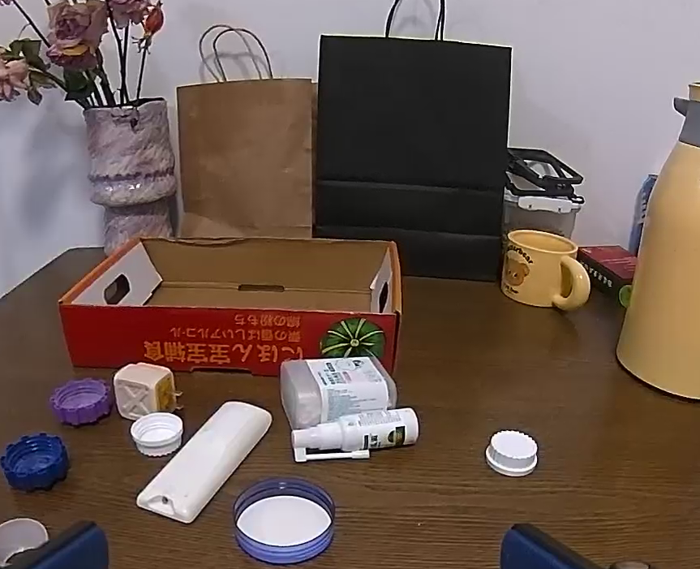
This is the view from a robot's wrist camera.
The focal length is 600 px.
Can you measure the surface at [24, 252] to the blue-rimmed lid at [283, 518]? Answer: Approximately 34 inches.
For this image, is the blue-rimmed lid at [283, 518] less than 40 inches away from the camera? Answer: Yes.
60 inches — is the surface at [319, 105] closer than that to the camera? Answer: Yes.
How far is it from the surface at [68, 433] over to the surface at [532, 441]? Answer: Approximately 15 inches.
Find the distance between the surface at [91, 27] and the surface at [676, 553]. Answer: Approximately 32 inches.
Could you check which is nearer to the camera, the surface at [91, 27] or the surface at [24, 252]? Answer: The surface at [91, 27].
